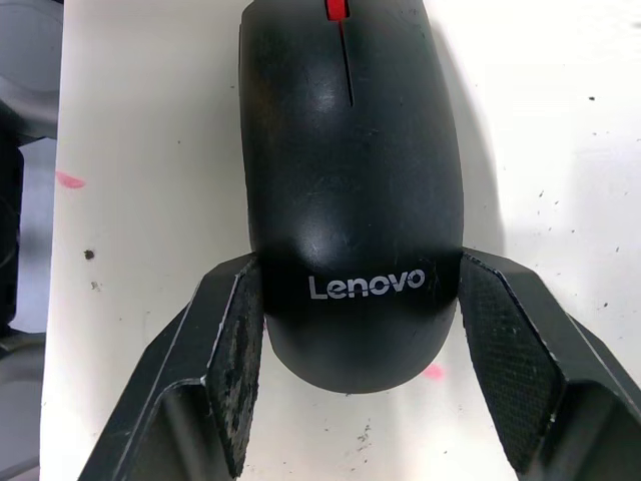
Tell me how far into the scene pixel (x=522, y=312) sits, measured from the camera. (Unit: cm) Roughly 6.4 cm from the viewpoint.
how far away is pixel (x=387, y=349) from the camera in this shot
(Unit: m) It's 0.088 m away.
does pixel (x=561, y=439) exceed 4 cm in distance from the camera Yes.
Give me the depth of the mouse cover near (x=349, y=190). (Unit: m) Looks like 0.086 m.
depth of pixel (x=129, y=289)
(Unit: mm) The depth is 120 mm.
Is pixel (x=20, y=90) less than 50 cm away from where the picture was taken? Yes.
